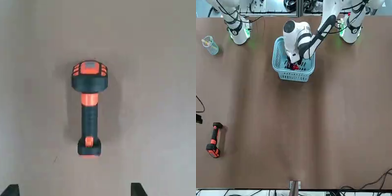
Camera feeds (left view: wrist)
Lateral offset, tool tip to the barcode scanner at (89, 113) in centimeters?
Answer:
1.2 cm right
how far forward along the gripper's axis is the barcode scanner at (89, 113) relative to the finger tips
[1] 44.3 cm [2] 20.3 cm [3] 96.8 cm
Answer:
2
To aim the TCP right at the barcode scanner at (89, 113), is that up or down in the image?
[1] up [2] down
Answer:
1
